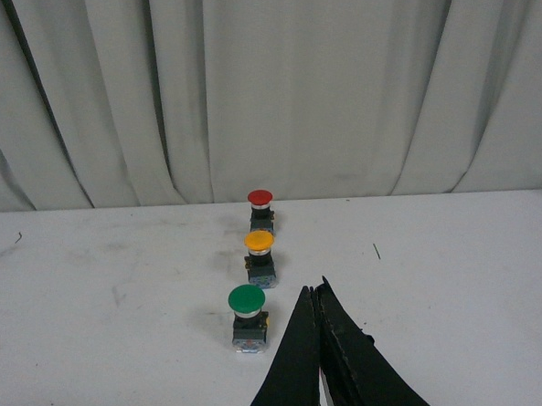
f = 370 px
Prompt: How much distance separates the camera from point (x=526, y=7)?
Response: Approx. 50.3 cm

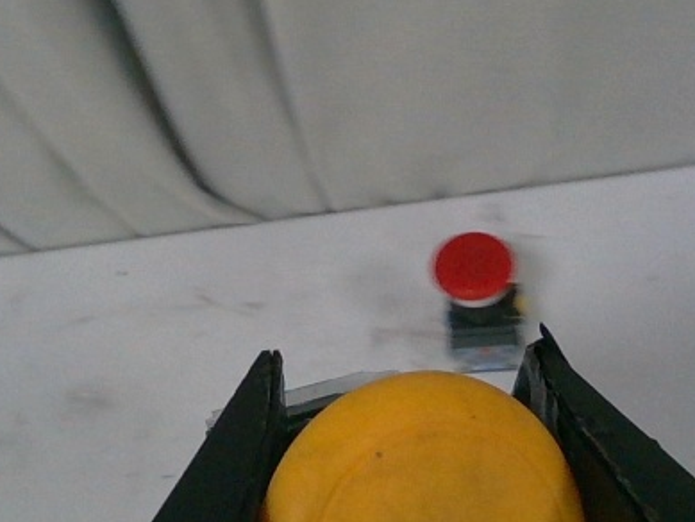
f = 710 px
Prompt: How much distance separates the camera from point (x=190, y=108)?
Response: Approx. 37.0 cm

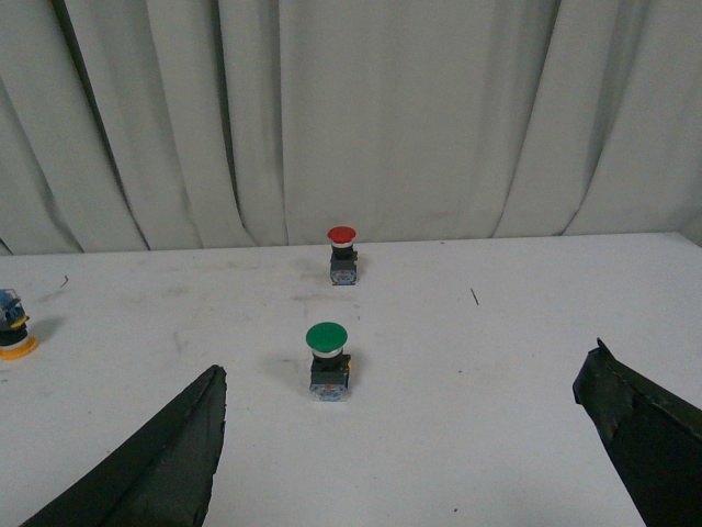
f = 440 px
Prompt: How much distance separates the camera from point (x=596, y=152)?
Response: Approx. 63.3 cm

